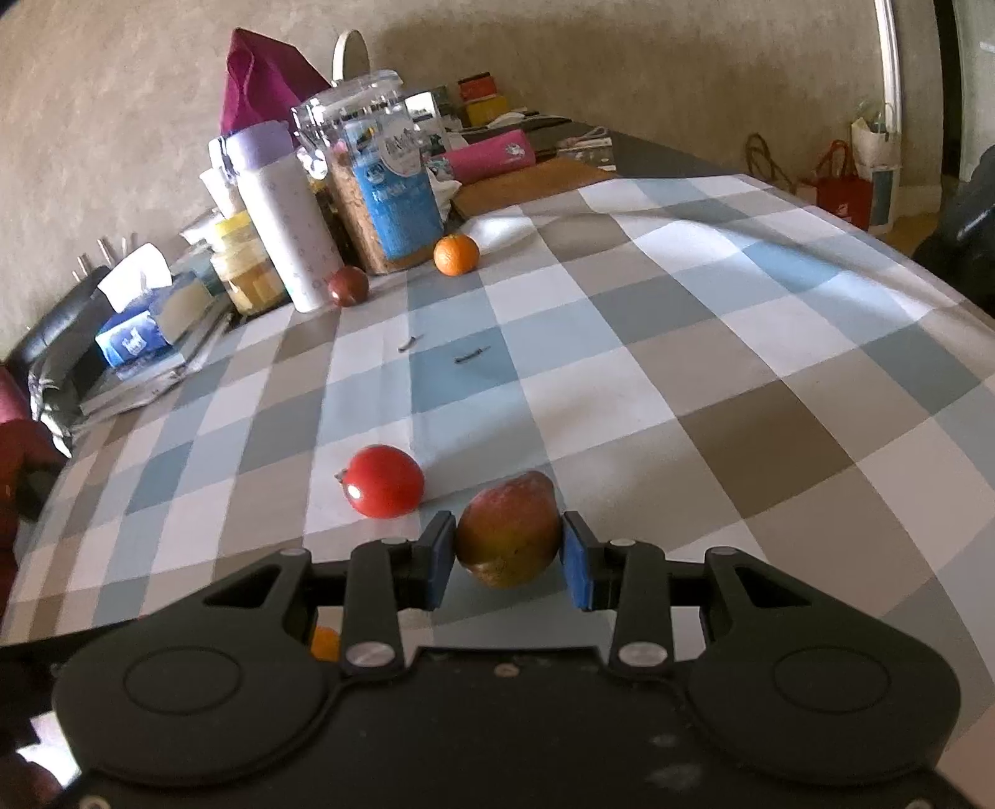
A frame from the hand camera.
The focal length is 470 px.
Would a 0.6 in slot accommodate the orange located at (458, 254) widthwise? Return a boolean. false
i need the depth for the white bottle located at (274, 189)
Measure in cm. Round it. 34 cm
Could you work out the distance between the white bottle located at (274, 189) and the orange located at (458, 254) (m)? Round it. 0.18 m
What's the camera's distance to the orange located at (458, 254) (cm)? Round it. 37 cm
